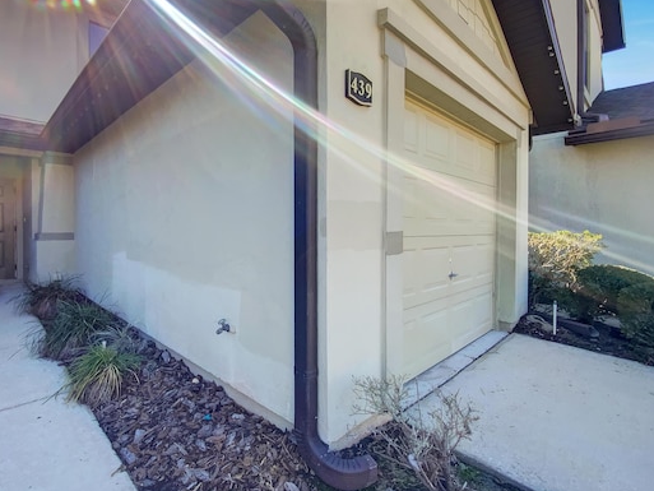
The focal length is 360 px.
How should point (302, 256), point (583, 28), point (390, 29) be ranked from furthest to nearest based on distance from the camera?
point (583, 28) → point (390, 29) → point (302, 256)

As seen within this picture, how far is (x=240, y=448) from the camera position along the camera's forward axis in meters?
2.24

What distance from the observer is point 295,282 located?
2143mm

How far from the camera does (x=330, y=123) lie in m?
2.06

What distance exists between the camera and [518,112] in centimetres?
480

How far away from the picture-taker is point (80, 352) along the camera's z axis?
355 cm

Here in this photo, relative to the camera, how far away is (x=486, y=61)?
3.82 metres

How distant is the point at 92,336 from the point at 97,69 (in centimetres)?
277

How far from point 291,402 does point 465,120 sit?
326cm

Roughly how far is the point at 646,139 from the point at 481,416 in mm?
7546

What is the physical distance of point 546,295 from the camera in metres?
5.45

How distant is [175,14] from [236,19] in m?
0.43

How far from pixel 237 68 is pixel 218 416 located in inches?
102

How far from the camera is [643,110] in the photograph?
288 inches

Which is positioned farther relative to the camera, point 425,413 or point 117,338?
point 117,338

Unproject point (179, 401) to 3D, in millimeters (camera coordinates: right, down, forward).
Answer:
(-1189, 1237, 2783)

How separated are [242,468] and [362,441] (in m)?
0.76

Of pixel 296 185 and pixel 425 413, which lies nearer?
pixel 296 185

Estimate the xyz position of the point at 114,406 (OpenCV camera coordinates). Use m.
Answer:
(-1.66, 1.24, 2.67)

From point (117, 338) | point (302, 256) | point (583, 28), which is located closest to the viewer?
point (302, 256)

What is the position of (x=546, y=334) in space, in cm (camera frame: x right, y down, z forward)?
(271, 111, 467)

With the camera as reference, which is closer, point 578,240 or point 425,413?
point 425,413

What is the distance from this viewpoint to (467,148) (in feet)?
13.4
